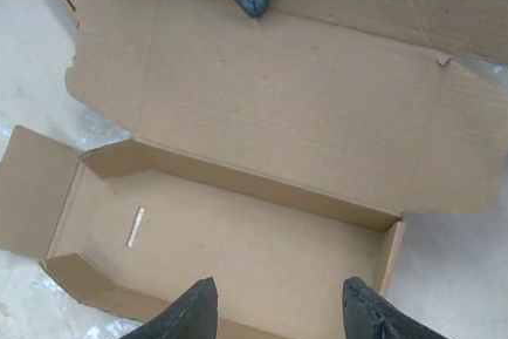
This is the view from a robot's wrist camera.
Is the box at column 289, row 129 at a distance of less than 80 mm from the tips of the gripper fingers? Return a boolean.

False

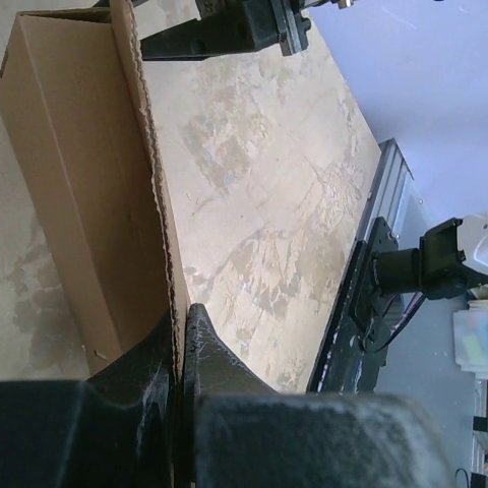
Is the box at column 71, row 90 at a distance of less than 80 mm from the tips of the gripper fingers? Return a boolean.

False

